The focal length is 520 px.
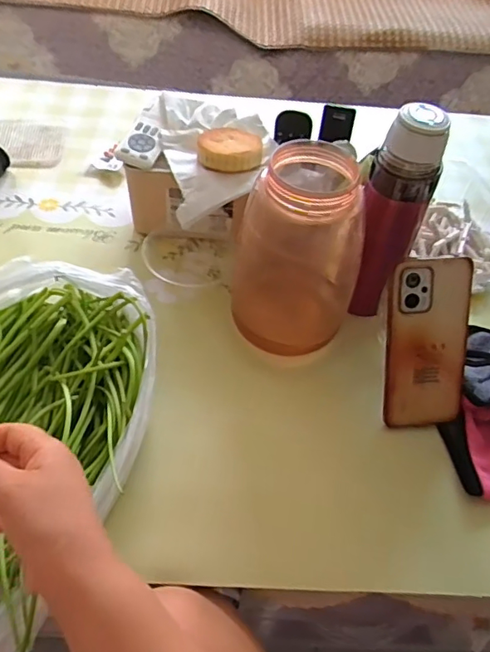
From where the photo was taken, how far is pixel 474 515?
47.3cm

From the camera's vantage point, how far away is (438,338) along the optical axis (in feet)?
1.606

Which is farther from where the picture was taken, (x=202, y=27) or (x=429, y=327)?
(x=202, y=27)

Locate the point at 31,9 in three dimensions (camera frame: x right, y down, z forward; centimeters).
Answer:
(-50.5, -74.8, 123.7)

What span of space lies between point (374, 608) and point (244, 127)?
2.214ft

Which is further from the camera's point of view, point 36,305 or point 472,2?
point 472,2

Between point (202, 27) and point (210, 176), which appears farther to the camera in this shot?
point (202, 27)

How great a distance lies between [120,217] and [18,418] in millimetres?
314

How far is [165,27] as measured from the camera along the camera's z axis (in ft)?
4.139

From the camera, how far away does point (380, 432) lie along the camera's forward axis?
1.690ft

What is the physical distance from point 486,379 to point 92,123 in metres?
0.695

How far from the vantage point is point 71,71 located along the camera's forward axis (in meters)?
1.260

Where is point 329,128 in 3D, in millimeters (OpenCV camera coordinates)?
(96, -225, 595)

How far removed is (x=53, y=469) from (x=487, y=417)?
396mm

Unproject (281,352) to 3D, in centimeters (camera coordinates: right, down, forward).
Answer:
(4.0, 3.0, 58.7)

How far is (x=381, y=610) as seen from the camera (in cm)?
74.4

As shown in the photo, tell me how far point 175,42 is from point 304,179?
3.014 ft

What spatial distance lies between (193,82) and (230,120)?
75.1 cm

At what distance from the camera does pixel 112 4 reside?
4.164 ft

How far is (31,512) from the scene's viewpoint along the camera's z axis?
1.030 feet

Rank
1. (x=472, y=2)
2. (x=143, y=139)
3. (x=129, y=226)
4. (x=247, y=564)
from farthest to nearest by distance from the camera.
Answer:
(x=472, y=2) > (x=129, y=226) > (x=143, y=139) > (x=247, y=564)

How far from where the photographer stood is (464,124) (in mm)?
917

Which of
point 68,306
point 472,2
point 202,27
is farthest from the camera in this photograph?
point 472,2
